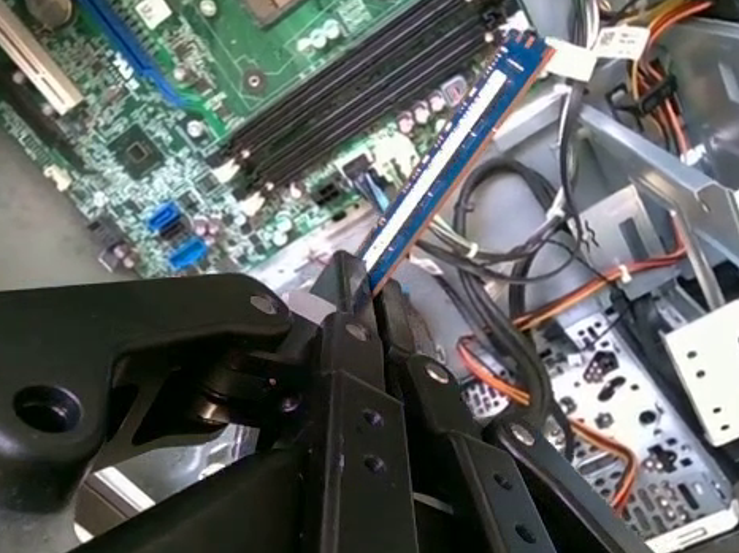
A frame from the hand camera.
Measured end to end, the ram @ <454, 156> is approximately 68 millimetres.
